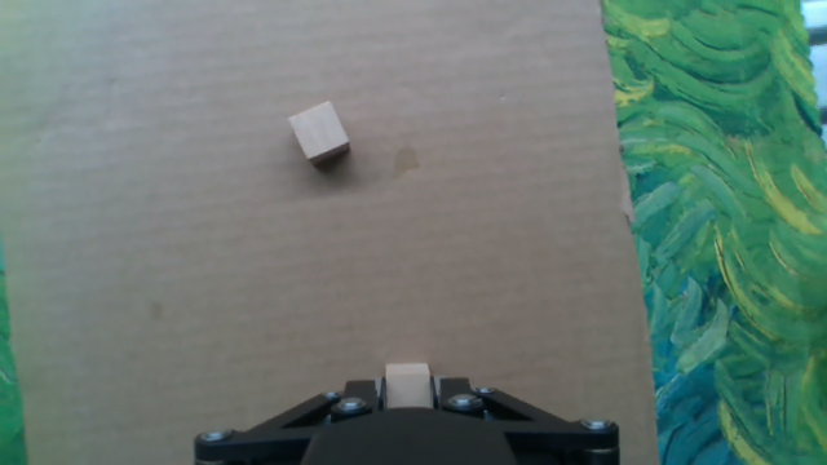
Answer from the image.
Could you tell me whether the block at (317, 124) would fit into a gap 5 centimetres wide?

Yep.

If you measured straight from the cardboard at (230, 275) to the block at (317, 124) with a ruler, what would you get? No need to be exact. Don't use digits.

Eight centimetres.

